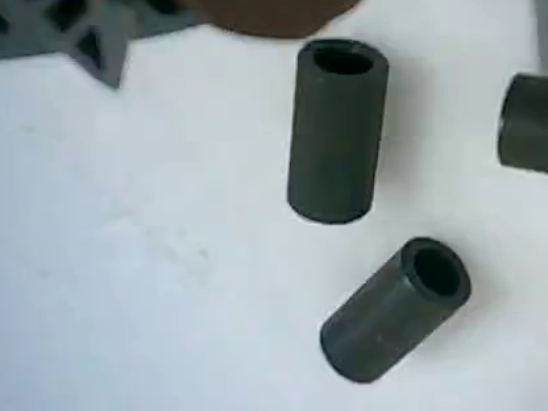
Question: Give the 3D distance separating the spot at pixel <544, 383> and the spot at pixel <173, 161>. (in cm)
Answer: 18.2

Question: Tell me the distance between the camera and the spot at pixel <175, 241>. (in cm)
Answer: 25.3

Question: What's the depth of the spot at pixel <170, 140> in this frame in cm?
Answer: 26.4

